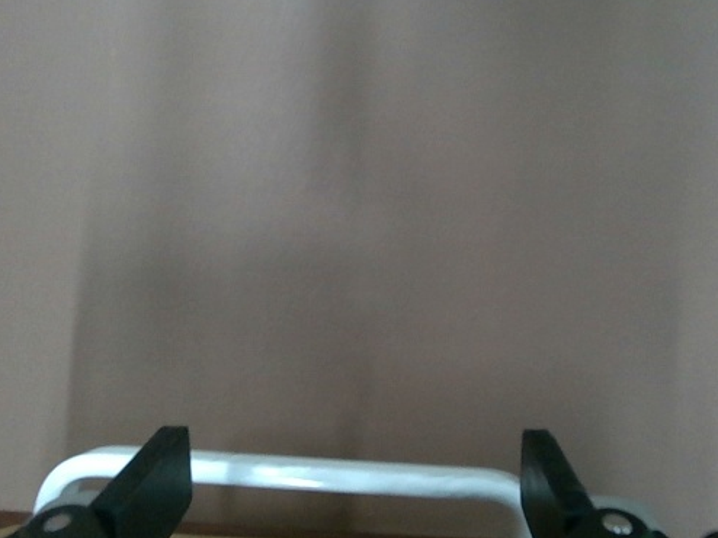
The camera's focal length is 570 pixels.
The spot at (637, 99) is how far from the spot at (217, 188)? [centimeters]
About 25.3 centimeters.
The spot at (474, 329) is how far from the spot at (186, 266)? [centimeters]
About 17.1 centimeters.
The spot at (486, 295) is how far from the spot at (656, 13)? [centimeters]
About 19.7 centimeters.
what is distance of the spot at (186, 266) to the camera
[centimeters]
Approximately 33.2 centimeters.
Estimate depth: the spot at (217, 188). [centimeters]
I'd estimate 33.1 centimeters.
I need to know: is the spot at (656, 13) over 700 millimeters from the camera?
no
